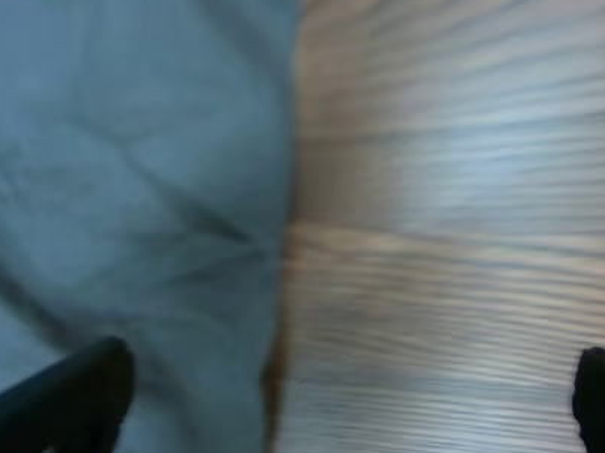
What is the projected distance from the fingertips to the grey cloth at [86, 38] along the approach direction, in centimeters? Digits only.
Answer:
13.1
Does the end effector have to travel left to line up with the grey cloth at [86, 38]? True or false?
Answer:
True.
